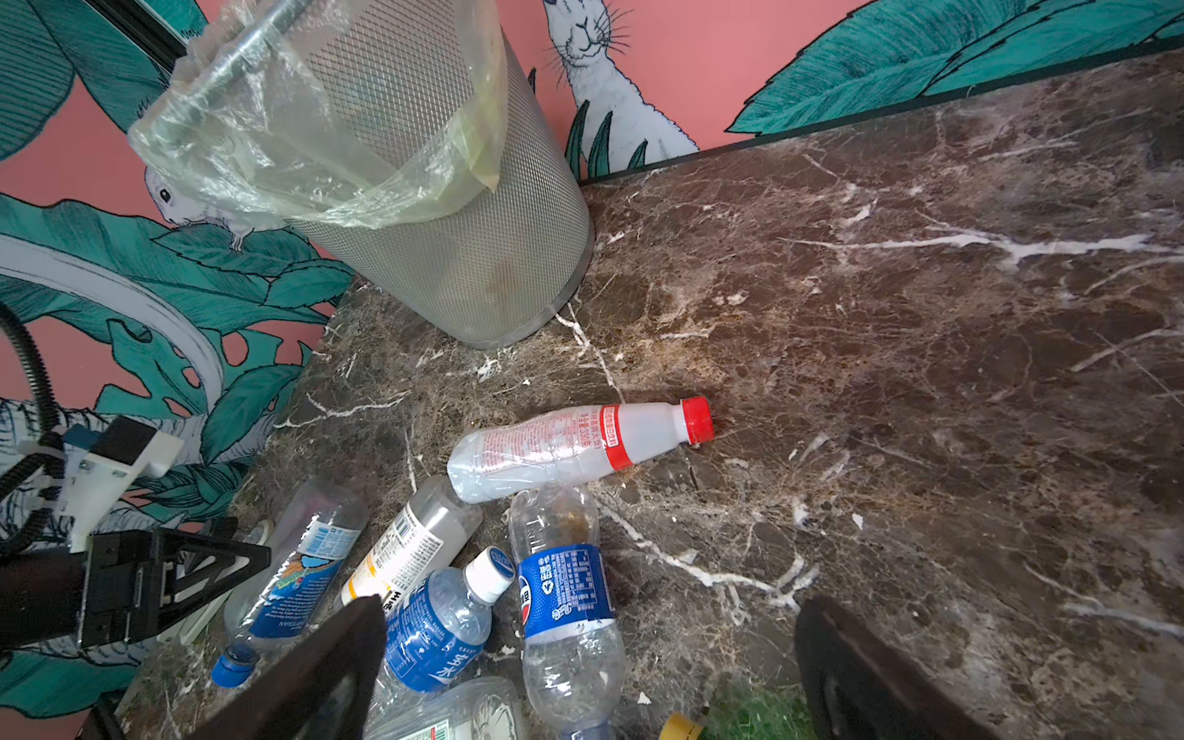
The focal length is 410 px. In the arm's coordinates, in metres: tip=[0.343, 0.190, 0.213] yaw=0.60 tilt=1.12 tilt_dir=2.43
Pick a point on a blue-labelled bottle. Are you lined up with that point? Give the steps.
Blue-labelled bottle: at (563, 589)
Going straight down, the gripper lands at: (739, 654)
Error right in the image ≈ -0.086 m
Error up in the image ≈ 0.032 m
Image right, in the arm's axes = (cos(yaw), sin(yaw)) = (cos(0.60), sin(0.60)) = (0.825, 0.565)
Image up, in the arm's axes = (-sin(yaw), cos(yaw)) = (-0.565, 0.825)
Move = error right × image right + error up × image up = -0.086 × (0.825, 0.565) + 0.032 × (-0.565, 0.825) = (-0.089, -0.022) m
Target = tip + move = (0.343, 0.190) + (-0.089, -0.022) = (0.254, 0.168) m
Distance to move = √((-0.089)² + (-0.022)²) = 0.092 m
Lined up (within 0.02 m)? 0.092 ≥ 0.02, so no
